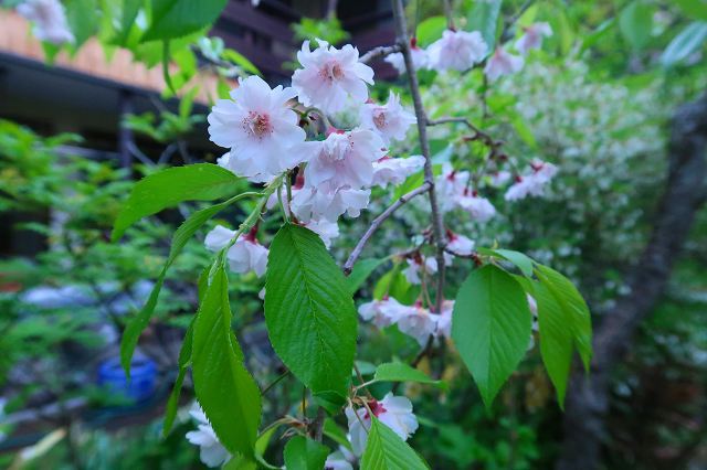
**Question:** So how far is the white flower in background located at x=257, y=129 from the brown branch located at x=379, y=223?
[1] 7.0 in
[2] 3.2 in
**Answer:** [2]

**Question:** Do you know how wide the white flower in background located at x=257, y=129 is?
[1] 1.6 in
[2] 2.6 in
[3] 4.3 in
[4] 1.0 in
**Answer:** [1]

**Question:** Which is nearer in depth, the green leaf located at x=223, y=372 or the brown branch located at x=379, y=223?
[1] the brown branch
[2] the green leaf
**Answer:** [2]

**Question:** How far into the scene is the white flower in background located at x=257, y=129, counting from the camera?
[1] 27.9 in
[2] 8.2 in
[3] 15.1 in
**Answer:** [2]

